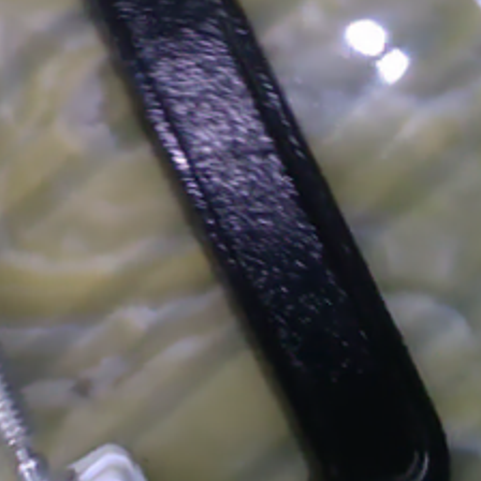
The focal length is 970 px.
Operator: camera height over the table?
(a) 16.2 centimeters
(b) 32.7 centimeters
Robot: (b)
